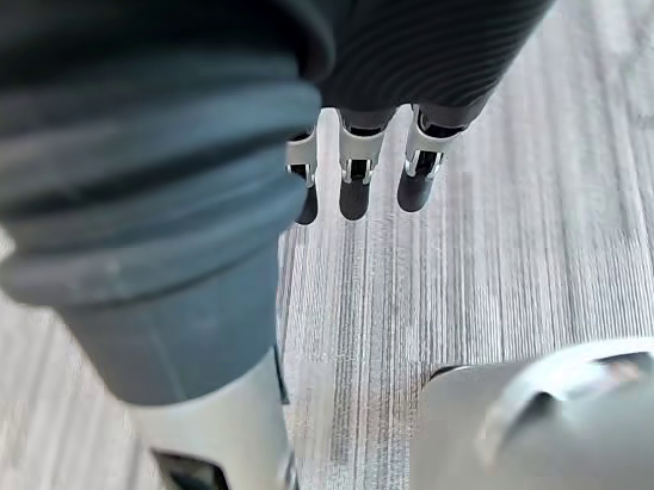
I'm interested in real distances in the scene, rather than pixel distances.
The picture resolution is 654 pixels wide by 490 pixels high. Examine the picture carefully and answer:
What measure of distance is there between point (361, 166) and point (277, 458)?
0.12m

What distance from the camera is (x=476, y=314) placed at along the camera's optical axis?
0.52 meters

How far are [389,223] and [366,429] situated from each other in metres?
0.32

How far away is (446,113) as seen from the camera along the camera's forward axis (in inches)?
4.02

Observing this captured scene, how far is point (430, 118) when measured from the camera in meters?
0.11

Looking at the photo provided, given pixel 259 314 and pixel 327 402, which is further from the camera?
pixel 327 402

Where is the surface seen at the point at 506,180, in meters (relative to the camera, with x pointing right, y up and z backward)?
(0.270, 0.097, -0.544)

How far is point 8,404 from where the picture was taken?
0.85 metres

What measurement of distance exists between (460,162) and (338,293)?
288mm

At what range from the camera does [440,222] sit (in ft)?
1.85

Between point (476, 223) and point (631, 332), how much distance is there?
229mm

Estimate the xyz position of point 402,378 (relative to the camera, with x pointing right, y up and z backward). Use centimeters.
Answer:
(11.1, -19.6, -52.8)

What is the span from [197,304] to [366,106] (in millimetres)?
62

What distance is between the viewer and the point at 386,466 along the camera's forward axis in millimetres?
507

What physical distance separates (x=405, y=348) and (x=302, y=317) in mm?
176

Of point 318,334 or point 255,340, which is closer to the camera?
point 255,340

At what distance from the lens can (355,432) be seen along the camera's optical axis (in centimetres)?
53.3

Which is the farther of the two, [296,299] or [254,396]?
[296,299]

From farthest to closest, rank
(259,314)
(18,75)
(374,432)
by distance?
(374,432), (259,314), (18,75)

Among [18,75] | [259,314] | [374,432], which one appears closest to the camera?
[18,75]

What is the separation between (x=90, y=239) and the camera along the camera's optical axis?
44mm

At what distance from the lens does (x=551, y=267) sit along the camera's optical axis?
496 mm

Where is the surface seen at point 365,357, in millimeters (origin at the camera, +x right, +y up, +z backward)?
(60, -173, -555)
